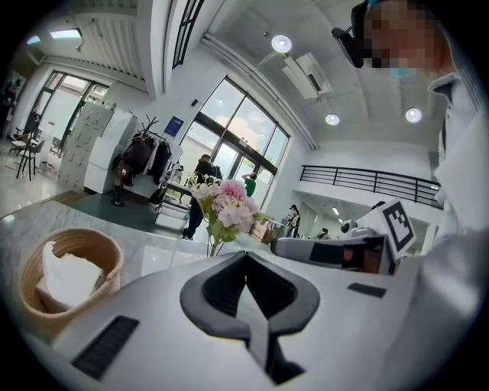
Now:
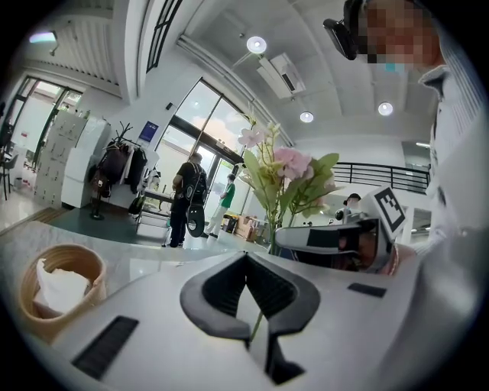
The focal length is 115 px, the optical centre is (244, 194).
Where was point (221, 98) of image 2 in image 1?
[245, 96]
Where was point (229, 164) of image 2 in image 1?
[251, 163]
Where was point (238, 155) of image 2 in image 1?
[260, 154]
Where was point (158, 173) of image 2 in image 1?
[181, 167]
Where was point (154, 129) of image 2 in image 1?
[180, 124]
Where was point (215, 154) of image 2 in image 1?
[238, 152]
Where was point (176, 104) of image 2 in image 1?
[202, 101]
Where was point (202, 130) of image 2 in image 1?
[226, 127]
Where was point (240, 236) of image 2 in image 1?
[255, 236]
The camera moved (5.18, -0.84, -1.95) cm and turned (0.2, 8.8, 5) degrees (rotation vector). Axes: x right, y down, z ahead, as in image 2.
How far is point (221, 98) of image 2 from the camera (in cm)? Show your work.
Same point in image 1: (245, 96)
Lens distortion: too large to triangulate
Estimated depth ≈ 339.6 cm
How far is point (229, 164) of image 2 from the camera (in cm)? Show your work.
Same point in image 1: (251, 163)
Lens distortion: small
With the camera's turn undone = (251, 163) rotated by (-0.2, -8.8, -5) degrees = (231, 164)
Parallax in x = 231 − 229 = 2 px, too small to triangulate
Estimated depth ≈ 406.8 cm
